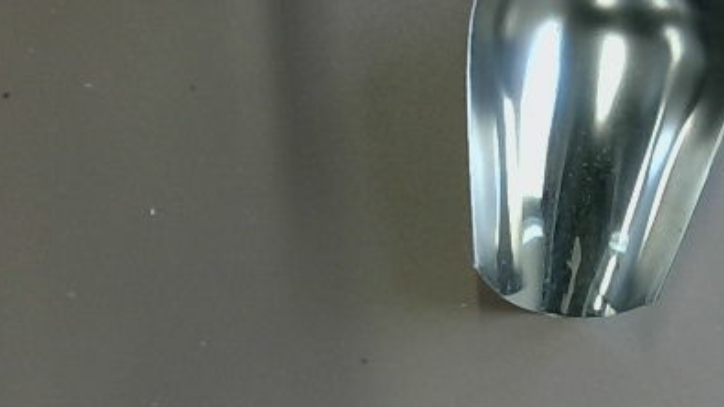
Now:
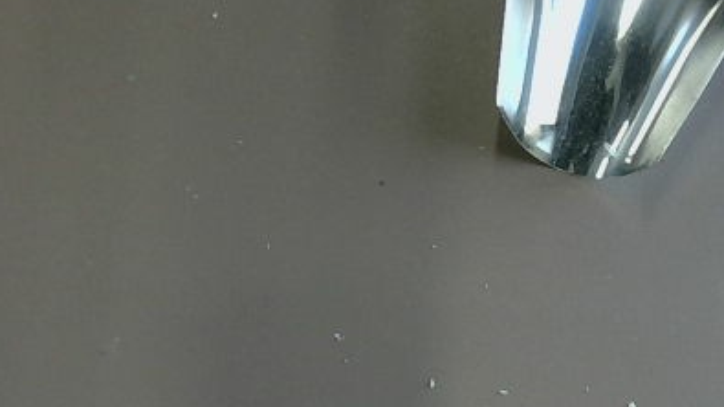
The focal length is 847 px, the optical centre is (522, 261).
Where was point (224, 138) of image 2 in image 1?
[184, 341]
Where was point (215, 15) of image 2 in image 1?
[152, 211]
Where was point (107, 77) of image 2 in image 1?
[43, 298]
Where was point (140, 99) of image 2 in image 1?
[84, 315]
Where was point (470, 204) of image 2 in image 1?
[461, 366]
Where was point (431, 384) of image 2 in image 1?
out of view
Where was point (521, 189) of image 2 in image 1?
[512, 341]
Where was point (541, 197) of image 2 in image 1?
[535, 345]
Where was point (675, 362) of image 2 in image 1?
out of view
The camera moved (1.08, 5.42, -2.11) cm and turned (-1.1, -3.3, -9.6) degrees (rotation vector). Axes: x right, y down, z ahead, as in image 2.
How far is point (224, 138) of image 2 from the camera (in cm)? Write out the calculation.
Same point in image 1: (184, 341)
Lens distortion: small
Corrected for the turn = (184, 341) rotated by (1.1, 3.3, 9.6) degrees = (232, 271)
Parallax in y = 271 - 138 = 133 px
Pixels from centre = 271 - 261 = 10 px
Depth = (focal length × move down - pixels from centre × move ahead) / parallax = (847 × 5.42 - 10 × (-2.11)) / 133 = (4590.74 - (-21.1)) / 133 = 4611.84 / 133 = 34.7 cm
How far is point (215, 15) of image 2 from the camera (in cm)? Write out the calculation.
Same point in image 1: (152, 211)
Lens distortion: small
Corrected for the turn = (152, 211) rotated by (1.1, 3.3, 9.6) degrees = (222, 140)
Parallax in y = 140 - 15 = 125 px
Pixels from centre = 140 - 261 = -121 px
Depth = (focal length × move down - pixels from centre × move ahead) / parallax = (847 × 5.42 - (-121) × (-2.11)) / 125 = (4590.74 - 255.31) / 125 = 4335.43 / 125 = 34.7 cm
